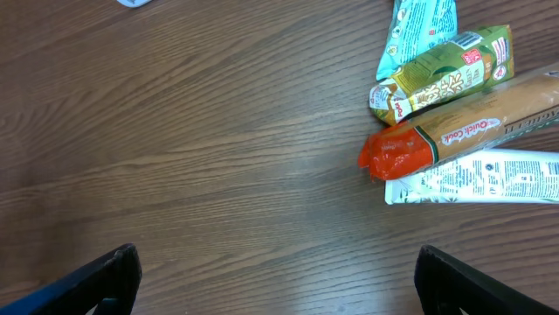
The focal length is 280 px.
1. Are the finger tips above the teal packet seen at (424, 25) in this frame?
no
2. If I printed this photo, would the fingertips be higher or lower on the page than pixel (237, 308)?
higher
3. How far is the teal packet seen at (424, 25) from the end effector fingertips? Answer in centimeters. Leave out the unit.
31.8
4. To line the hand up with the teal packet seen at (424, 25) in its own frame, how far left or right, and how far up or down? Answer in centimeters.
15.8 to the right, 7.3 up
